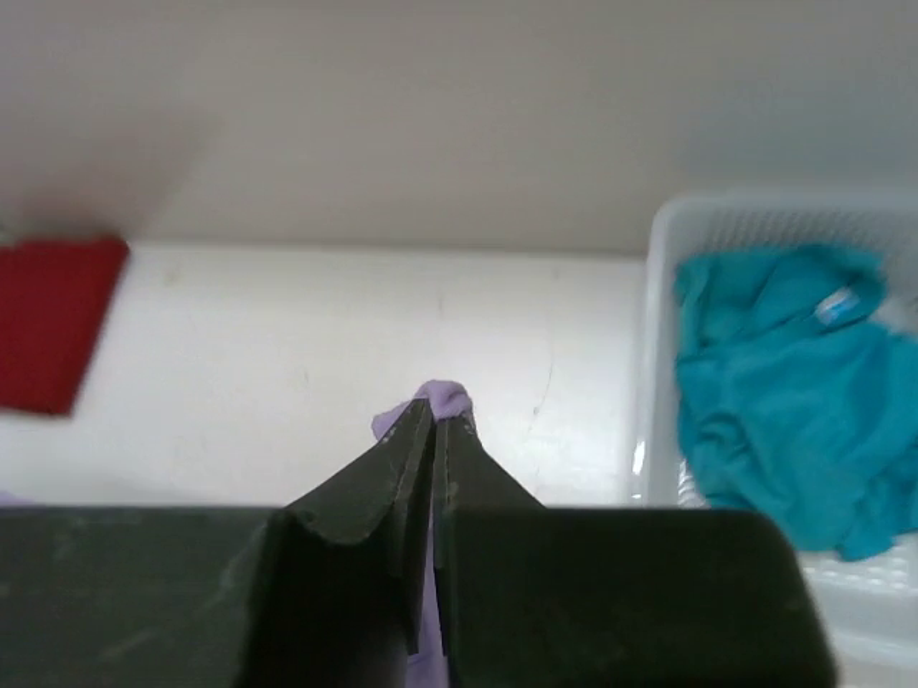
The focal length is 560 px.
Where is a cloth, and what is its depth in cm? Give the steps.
Pixel: (798, 409)
Edges: (796, 248), (796, 545)
Apparent size = 545 - 248 = 297 px
True size ≈ 25.3 cm
Depth = focal length * true size / apparent size = 560 * 25.3 / 297 = 47.7 cm
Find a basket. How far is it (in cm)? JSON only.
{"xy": [865, 598], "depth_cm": 43.8}
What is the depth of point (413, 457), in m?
0.101
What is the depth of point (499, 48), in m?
0.379
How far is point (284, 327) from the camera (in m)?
0.650
